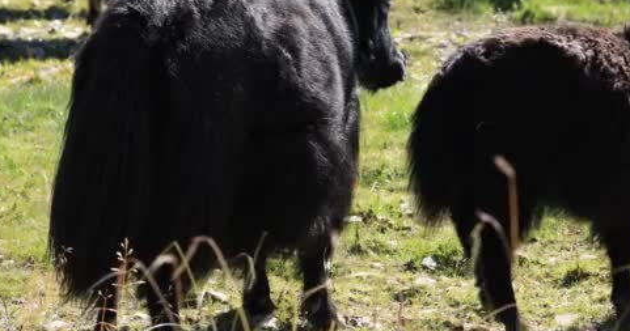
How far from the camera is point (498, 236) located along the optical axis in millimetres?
10712

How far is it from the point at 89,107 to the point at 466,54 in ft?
7.06

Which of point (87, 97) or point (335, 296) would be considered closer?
point (87, 97)

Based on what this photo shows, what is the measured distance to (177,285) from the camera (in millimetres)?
8678

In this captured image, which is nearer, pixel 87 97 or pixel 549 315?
pixel 87 97

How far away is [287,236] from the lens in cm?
973

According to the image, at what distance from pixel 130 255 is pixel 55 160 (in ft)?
22.8

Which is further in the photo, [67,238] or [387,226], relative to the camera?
[387,226]

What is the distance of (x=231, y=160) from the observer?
9163 millimetres

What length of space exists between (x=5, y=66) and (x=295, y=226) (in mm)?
11689

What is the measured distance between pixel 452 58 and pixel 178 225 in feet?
7.56

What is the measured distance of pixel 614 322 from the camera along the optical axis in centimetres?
1164

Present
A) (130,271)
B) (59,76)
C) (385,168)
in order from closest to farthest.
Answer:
(130,271), (385,168), (59,76)

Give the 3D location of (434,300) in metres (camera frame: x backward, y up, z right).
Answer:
(-12.20, -0.56, 0.50)

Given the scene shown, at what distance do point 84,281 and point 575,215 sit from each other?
2494mm

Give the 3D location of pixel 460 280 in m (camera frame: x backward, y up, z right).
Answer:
(-12.71, -0.50, 0.63)

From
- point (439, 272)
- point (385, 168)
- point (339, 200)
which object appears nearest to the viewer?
point (339, 200)

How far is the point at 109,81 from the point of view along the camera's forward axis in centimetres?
906

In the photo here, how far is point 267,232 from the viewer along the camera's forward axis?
379 inches

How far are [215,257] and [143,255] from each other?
27 cm

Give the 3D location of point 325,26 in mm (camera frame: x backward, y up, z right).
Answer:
(-10892, 515, 39)

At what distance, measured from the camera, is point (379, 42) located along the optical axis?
12815mm

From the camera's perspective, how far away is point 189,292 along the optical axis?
1051 centimetres
